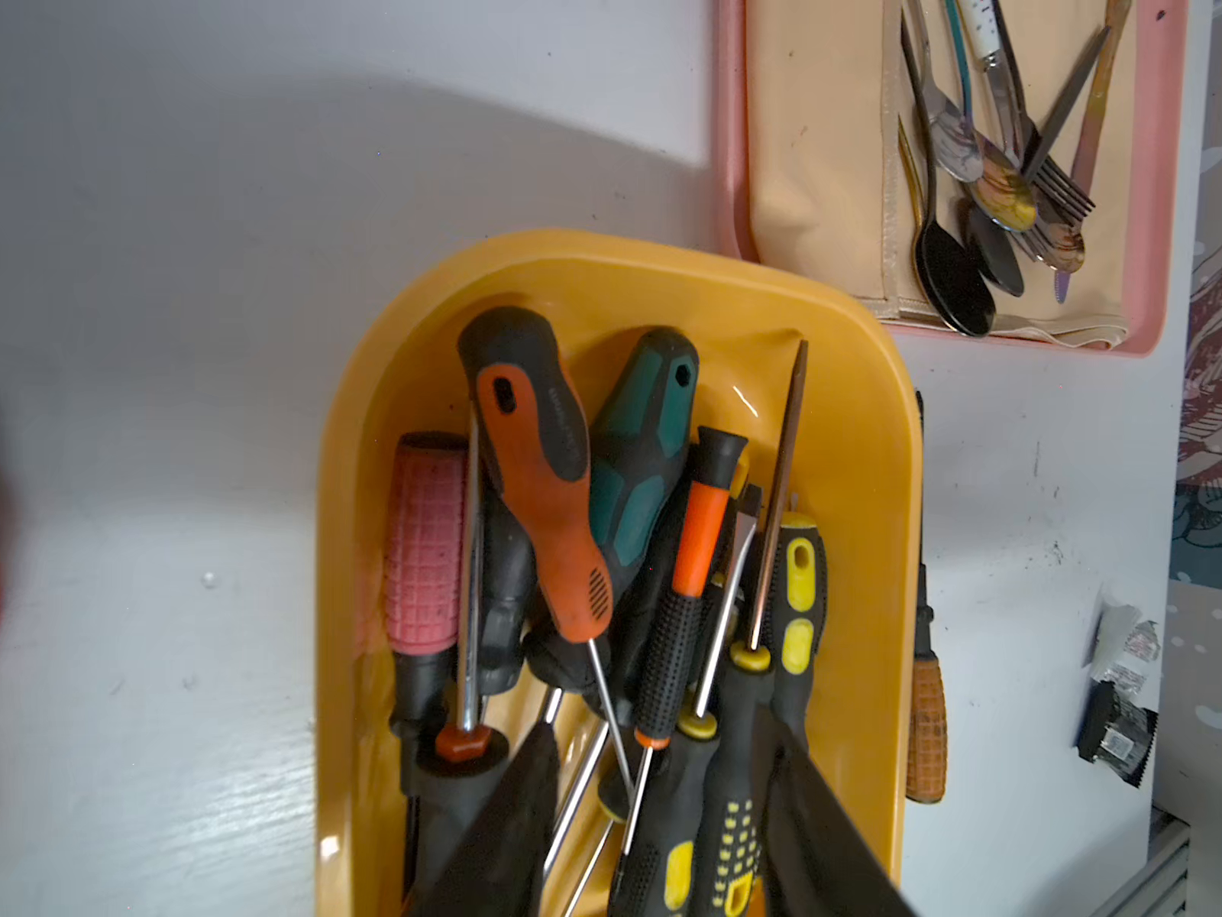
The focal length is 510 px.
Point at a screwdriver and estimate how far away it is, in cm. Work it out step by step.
Location: (677, 616)
Edges: (624, 854), (723, 431)
Apparent size = √((723 − 624)² + (854 − 431)²) = 434 px
True size ≈ 13.1 cm
Depth = focal length × true size ÷ apparent size = 510 × 13.1 ÷ 434 = 15.4 cm
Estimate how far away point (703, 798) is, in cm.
16.8
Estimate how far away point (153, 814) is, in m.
0.13
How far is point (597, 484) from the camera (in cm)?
15.2
